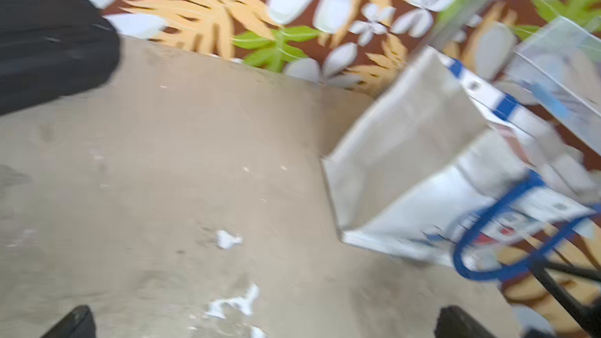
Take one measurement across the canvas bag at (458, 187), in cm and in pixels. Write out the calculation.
Actual size ≈ 31.3 cm
Edge pixels: (400, 256), (526, 109)
Size in the image = √((526 - 400)² + (256 - 109)²) = 194 px
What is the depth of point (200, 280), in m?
0.349
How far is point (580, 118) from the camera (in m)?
0.543
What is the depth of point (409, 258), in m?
0.552
